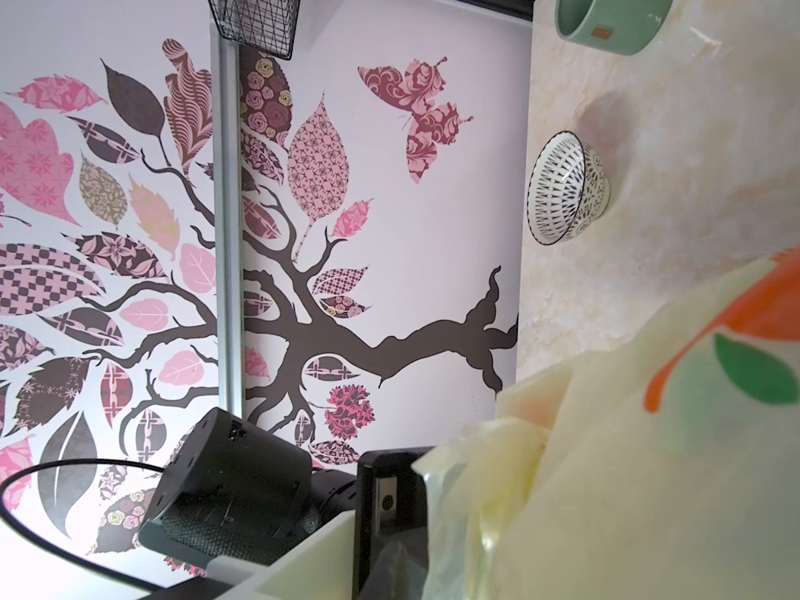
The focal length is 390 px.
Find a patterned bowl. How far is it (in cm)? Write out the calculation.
Position in the image: (568, 187)
Edges: (527, 219), (597, 157)
Size in pixels = sqrt((597 - 527)^2 + (219 - 157)^2) = 94 px
Real size ≈ 11.2 cm
Depth = focal length * real size / size in pixels = 390 * 11.2 / 94 = 46.5 cm
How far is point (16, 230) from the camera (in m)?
0.49
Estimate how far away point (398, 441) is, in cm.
67.8
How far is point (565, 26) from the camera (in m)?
0.41
